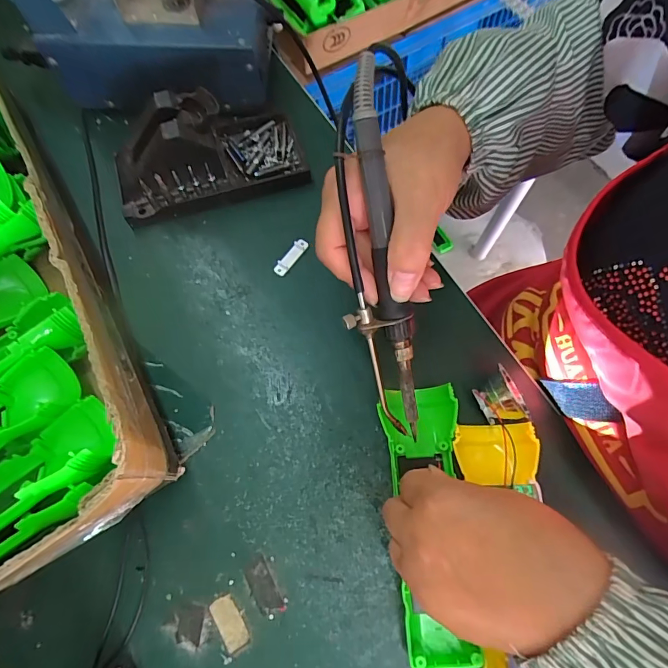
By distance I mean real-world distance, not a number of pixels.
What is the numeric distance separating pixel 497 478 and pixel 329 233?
0.184 m

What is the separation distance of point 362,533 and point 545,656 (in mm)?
126

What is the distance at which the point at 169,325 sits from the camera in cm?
32.9

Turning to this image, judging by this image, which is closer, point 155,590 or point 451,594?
point 451,594

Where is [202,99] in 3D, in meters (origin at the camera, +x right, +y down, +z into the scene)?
(-0.101, -0.180, 0.324)

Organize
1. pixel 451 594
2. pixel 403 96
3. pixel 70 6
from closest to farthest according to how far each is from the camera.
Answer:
pixel 451 594 → pixel 403 96 → pixel 70 6

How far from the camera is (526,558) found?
0.596ft

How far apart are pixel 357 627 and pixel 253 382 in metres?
0.171

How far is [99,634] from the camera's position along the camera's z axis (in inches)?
10.32

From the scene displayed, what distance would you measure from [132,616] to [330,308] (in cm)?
24.1

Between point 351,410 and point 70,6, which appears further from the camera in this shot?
point 70,6

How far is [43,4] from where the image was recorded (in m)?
0.318

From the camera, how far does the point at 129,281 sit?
0.340 m

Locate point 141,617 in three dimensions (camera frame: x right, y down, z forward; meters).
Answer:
(-0.119, 0.176, 0.262)

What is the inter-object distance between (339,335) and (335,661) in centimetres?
20.8

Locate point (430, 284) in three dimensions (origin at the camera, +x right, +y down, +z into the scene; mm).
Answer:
(57, -29, 250)

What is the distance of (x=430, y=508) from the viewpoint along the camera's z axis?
0.680ft

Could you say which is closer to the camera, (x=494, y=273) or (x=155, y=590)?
(x=155, y=590)

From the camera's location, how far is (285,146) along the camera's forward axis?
0.383m

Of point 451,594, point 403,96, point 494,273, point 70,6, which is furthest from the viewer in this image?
point 494,273

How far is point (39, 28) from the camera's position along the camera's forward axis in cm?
33.3

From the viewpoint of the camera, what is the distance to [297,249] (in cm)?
35.1

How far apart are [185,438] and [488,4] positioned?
3.038 feet
